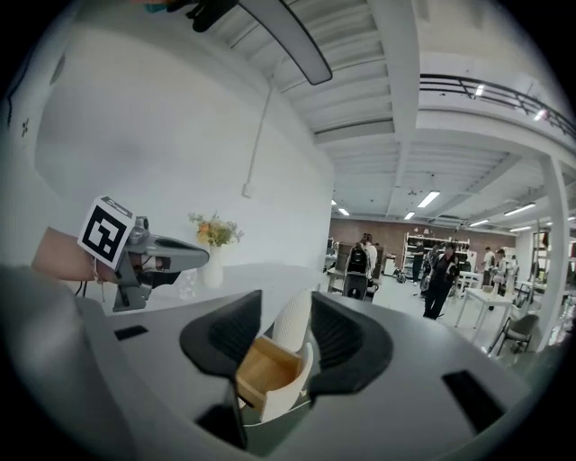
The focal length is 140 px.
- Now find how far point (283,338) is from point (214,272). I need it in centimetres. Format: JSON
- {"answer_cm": 86.5}
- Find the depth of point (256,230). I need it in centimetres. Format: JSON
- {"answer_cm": 116.5}
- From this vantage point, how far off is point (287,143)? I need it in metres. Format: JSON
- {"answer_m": 1.384}
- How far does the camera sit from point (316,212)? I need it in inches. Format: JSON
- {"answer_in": 83.6}
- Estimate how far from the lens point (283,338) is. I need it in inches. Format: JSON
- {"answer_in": 37.9}
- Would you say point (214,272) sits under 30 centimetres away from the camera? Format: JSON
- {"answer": false}
